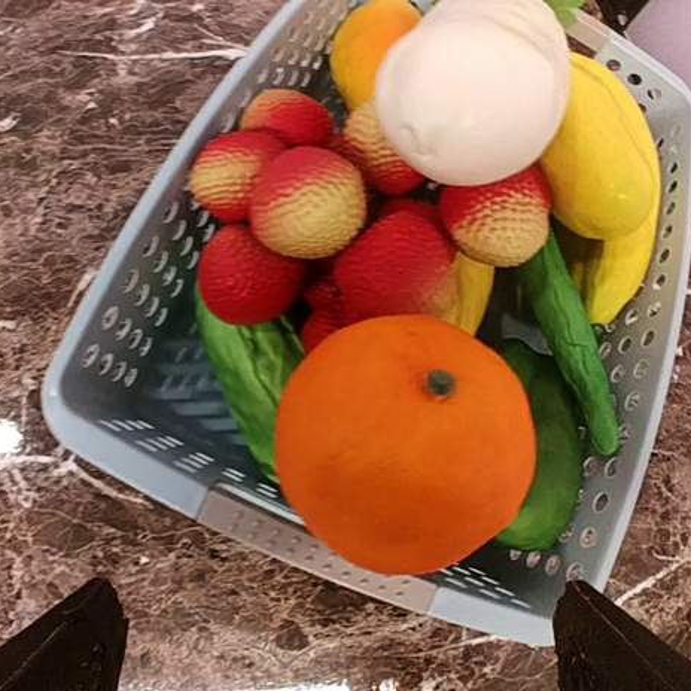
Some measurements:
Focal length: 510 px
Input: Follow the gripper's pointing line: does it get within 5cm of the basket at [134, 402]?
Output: nope
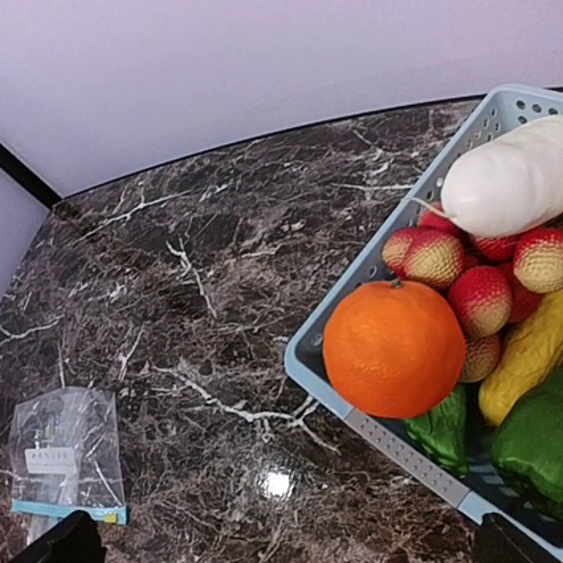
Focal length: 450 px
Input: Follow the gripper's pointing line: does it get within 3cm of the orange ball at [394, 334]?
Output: nope
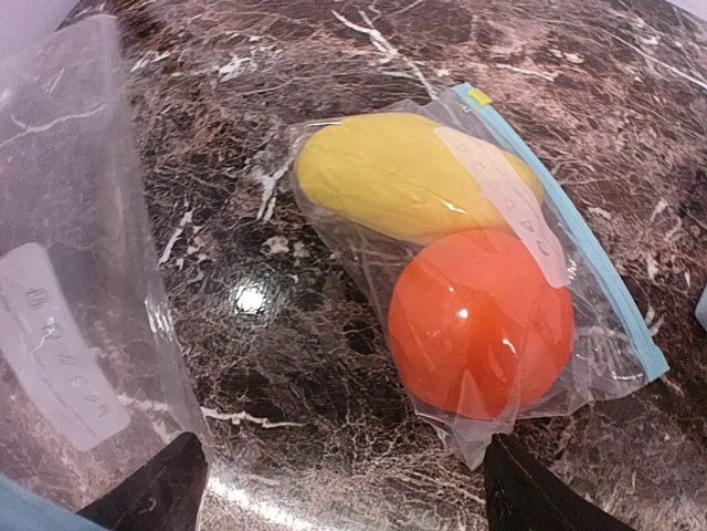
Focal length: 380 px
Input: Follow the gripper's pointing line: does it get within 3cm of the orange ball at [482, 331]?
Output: nope
